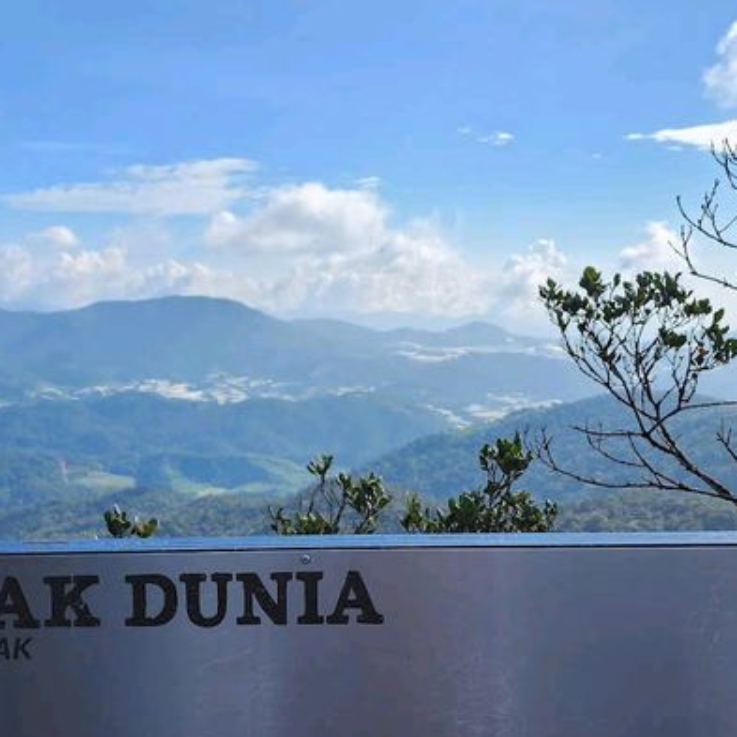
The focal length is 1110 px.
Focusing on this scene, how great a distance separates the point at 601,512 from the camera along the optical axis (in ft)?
75.9

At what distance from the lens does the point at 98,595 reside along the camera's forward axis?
2.13 metres

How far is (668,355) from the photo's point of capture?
8380mm

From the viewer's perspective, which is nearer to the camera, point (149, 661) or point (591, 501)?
point (149, 661)

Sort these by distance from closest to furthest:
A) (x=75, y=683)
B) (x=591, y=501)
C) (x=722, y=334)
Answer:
(x=75, y=683) < (x=722, y=334) < (x=591, y=501)

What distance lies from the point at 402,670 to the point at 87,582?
61 cm

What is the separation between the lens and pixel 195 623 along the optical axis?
2128 mm

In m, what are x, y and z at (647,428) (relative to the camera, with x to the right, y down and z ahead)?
(2.05, 0.43, 8.29)

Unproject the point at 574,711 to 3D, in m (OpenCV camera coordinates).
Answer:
(0.38, 0.63, 2.13)

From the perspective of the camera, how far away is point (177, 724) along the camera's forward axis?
2121mm

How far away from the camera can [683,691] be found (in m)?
2.13

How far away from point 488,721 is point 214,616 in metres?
0.54

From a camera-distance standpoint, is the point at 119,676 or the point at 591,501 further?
the point at 591,501

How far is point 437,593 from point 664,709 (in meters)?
0.46

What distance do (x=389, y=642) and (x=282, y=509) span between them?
4.69 metres

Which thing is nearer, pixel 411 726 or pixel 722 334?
pixel 411 726

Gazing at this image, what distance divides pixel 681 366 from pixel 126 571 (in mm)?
7028

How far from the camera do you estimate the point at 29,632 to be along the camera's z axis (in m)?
2.12

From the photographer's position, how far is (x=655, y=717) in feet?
6.98

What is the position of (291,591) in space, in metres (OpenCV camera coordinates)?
(-0.15, 0.42, 2.13)

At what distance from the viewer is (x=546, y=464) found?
8331 millimetres

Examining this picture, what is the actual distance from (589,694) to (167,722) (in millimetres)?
784

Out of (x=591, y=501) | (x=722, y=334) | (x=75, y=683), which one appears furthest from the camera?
(x=591, y=501)
